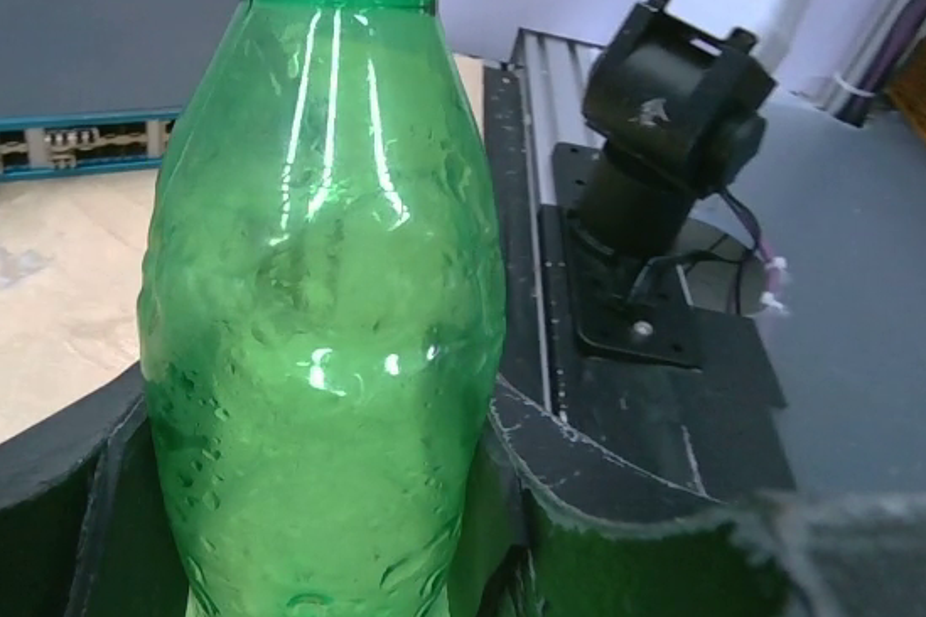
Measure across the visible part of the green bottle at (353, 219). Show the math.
Real size ≈ 4.3 cm
Edge pixels: (154, 219), (495, 219)
Size in the image = 495 − 154 = 341 px
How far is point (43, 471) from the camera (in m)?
0.077
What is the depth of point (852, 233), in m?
0.517
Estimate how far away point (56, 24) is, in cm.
49.3
